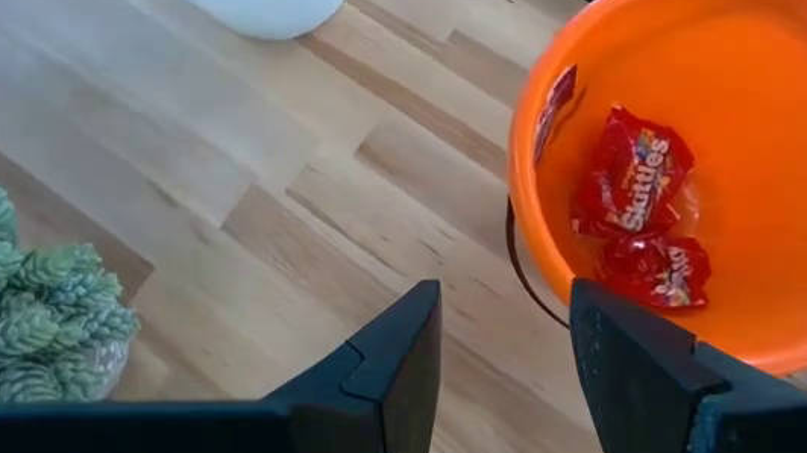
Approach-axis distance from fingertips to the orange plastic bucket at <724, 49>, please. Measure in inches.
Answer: Approx. 5.9 in.
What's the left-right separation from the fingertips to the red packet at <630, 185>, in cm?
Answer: Right: 9.0 cm.
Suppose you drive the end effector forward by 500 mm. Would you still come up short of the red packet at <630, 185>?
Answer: Nope.
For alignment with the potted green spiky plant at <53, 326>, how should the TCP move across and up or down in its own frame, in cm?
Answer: Left: 19.9 cm; down: 6.9 cm.
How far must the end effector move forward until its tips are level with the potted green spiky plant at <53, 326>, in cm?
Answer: Approx. 9.3 cm.
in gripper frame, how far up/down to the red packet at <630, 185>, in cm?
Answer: Down: 3.4 cm.
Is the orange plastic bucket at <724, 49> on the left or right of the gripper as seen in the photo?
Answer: Right.
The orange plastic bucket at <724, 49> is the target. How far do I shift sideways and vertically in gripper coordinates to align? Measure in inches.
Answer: Right: 4.4 in; up: 1.9 in.
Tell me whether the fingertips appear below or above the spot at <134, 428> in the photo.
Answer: Above.
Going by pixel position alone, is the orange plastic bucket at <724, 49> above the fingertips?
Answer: Yep.
